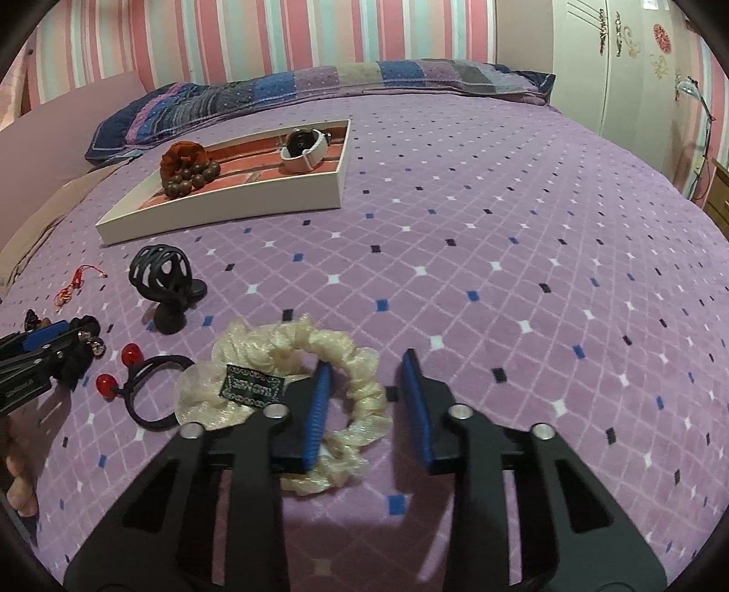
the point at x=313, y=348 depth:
110 mm
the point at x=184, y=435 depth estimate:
60 mm
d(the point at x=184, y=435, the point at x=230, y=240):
193 mm
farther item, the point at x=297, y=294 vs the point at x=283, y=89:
The point at x=283, y=89
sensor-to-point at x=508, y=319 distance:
143 mm
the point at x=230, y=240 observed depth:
221 mm
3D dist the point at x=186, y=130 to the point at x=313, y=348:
1226 mm
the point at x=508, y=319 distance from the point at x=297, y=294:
125 mm
